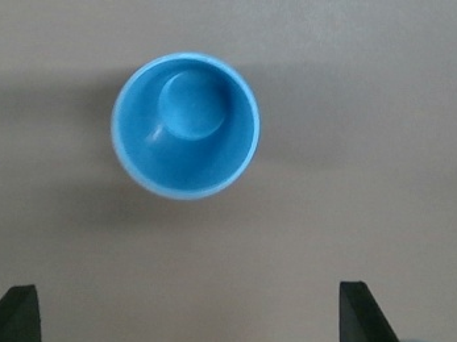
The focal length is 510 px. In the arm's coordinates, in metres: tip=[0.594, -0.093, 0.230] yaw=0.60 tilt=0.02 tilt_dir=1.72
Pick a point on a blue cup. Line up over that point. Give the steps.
Blue cup: at (186, 124)
Going straight down, the gripper lands at: (201, 186)
Error right in the picture ≈ -0.013 m
Error up in the picture ≈ 0.023 m
Picture right, in the arm's axes = (cos(yaw), sin(yaw)) = (cos(0.60), sin(0.60)) = (0.825, 0.565)
Picture up, in the arm's axes = (-sin(yaw), cos(yaw)) = (-0.565, 0.825)
Move = error right × picture right + error up × picture up = -0.013 × (0.825, 0.565) + 0.023 × (-0.565, 0.825) = (-0.024, 0.012) m
New position = tip + move = (0.594, -0.093) + (-0.024, 0.012) = (0.570, -0.081) m
Distance to move = √((-0.024)² + 0.012²) = 0.027 m
Already lined up (within 0.02 m)? 0.027 ≥ 0.02, so no
